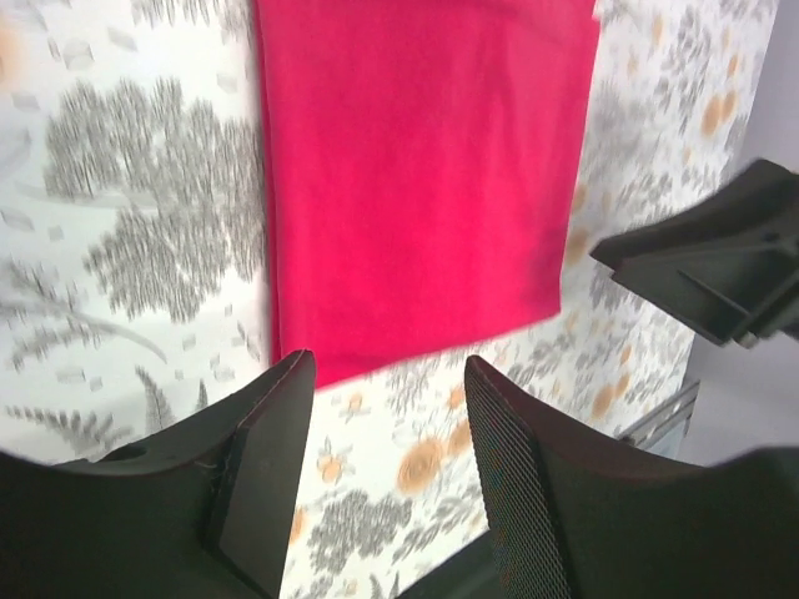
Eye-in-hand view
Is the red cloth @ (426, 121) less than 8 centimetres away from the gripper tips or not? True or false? False.
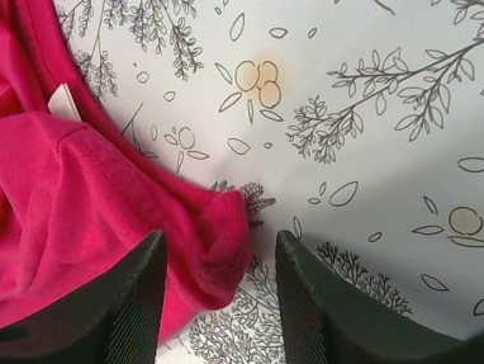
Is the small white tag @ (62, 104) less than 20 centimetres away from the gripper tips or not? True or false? True.
